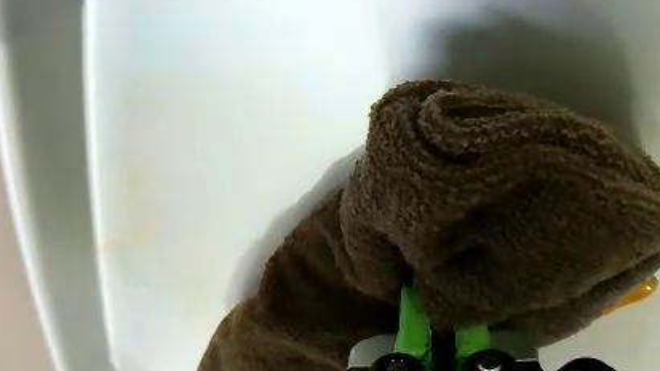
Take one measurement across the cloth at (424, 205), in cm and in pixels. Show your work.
True span ≈ 5.1 cm
Edges: (398, 86), (451, 326)
Span in pixels = √((451 - 398)² + (326 - 86)²) = 246 px
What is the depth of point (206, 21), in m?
0.143
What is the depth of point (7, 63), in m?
0.140
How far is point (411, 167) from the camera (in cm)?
11.0
